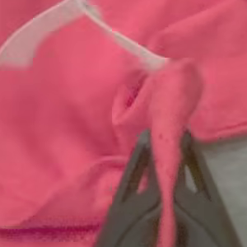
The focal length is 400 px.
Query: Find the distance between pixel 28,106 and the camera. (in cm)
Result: 15.1 cm
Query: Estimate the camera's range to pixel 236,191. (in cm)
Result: 14.8 cm
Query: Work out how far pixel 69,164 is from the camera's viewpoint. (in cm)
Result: 14.0 cm
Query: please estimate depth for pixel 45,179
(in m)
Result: 0.137 m
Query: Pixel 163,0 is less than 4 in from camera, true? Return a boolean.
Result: false
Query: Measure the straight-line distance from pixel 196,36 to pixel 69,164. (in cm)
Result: 7.4 cm
